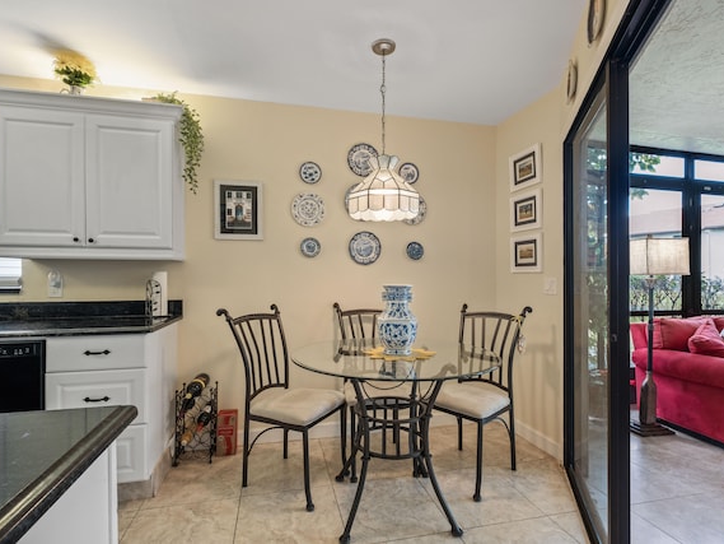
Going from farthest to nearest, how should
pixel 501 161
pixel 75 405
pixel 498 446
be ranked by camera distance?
pixel 501 161 → pixel 498 446 → pixel 75 405

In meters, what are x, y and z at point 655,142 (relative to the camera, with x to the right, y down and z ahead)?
(2.59, -1.15, 3.54)

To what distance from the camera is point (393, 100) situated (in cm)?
293

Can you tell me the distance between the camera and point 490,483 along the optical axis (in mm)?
2330

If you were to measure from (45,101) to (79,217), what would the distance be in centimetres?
68

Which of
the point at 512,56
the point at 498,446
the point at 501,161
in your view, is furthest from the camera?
the point at 501,161

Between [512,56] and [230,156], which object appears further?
[230,156]

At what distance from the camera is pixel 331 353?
2.28m

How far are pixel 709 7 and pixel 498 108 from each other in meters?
1.34

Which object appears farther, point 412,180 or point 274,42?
point 412,180

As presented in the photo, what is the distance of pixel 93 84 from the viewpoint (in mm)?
2487

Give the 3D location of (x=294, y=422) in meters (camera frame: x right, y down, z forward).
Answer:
(-0.36, 0.81, 2.12)

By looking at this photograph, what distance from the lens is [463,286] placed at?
334 centimetres

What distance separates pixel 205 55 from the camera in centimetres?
236

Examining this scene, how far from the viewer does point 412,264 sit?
10.6ft

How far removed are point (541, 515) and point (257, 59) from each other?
9.81ft

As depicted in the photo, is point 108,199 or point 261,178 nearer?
point 108,199

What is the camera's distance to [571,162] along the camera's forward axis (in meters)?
2.52

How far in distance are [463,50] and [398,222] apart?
1275mm

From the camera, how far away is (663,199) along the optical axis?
373 centimetres

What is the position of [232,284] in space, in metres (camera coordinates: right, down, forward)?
(-0.95, 0.09, 2.88)

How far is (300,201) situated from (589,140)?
190cm

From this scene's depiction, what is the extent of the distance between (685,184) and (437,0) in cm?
324
